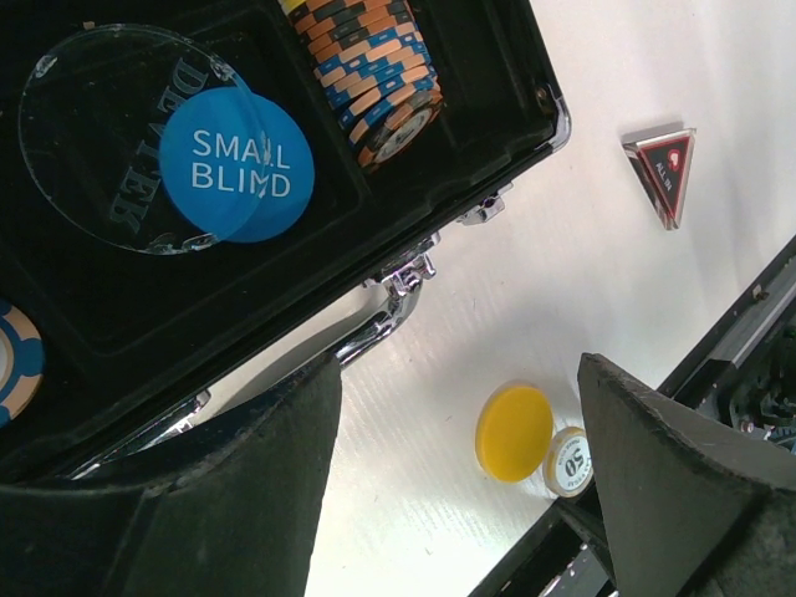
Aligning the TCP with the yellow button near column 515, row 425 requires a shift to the right.
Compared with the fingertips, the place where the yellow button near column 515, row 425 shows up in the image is lower.
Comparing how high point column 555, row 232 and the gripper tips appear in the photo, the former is higher.
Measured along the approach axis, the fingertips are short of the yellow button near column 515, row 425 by 4.4 centimetres.
